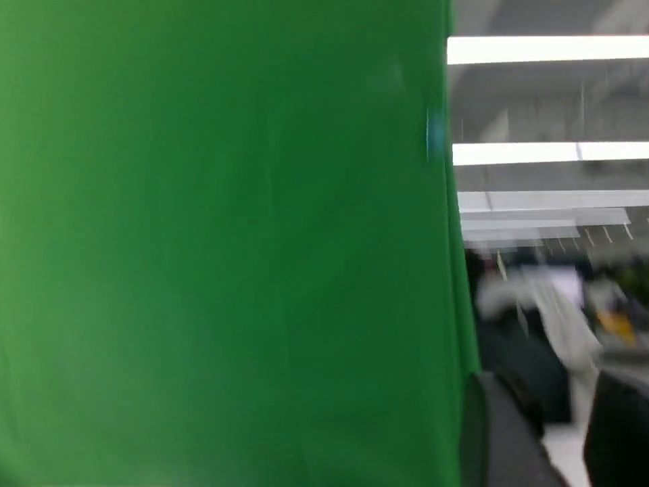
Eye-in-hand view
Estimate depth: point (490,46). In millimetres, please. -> 4782 millimetres
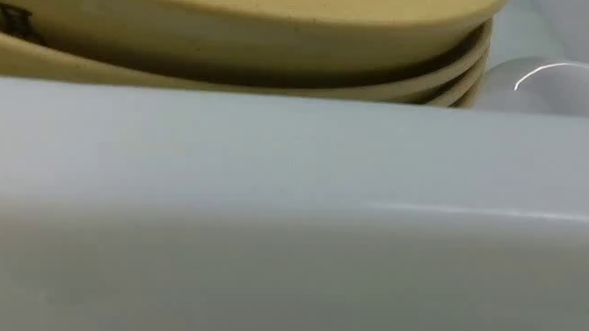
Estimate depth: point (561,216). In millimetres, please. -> 118 millimetres
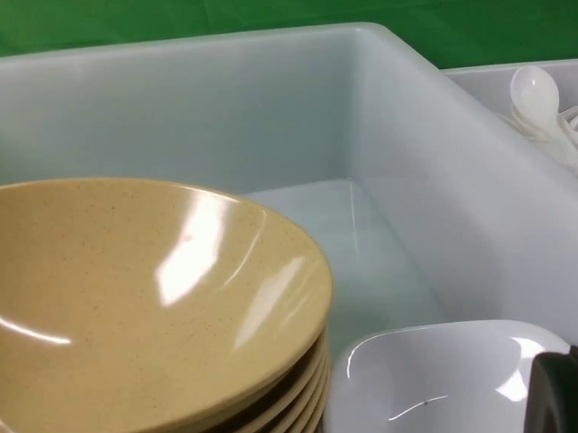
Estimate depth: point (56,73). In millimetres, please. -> 576 millimetres
